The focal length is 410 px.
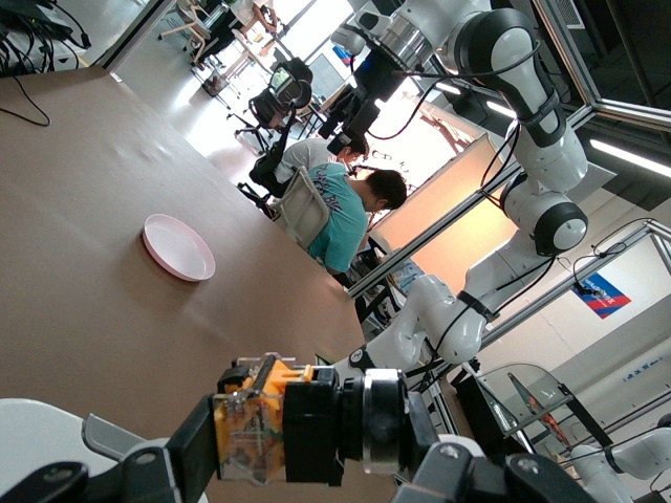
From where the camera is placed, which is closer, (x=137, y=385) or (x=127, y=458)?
(x=127, y=458)

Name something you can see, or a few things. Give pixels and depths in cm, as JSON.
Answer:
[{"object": "switch", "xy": [275, 422], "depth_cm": 14.0}]

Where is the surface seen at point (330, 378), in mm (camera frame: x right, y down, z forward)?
(-3, 45, 149)

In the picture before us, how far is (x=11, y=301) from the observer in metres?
0.529

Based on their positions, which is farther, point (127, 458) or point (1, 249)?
point (1, 249)

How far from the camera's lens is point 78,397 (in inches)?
20.27

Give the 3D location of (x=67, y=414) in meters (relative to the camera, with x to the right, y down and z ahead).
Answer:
(-0.237, 0.138, 0.351)

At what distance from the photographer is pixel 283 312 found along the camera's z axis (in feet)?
3.730

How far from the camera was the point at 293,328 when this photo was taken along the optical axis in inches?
44.09

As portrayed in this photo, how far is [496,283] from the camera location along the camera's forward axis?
0.887 metres

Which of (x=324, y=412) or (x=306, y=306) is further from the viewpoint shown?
(x=306, y=306)

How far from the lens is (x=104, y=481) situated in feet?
0.355

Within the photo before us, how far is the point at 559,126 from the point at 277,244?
986 millimetres

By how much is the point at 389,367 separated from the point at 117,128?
946mm

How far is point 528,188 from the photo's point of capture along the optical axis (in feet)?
2.744

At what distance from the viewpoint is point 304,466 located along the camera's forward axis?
139mm

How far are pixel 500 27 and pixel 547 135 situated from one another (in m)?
0.210

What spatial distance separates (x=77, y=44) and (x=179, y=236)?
0.689 metres
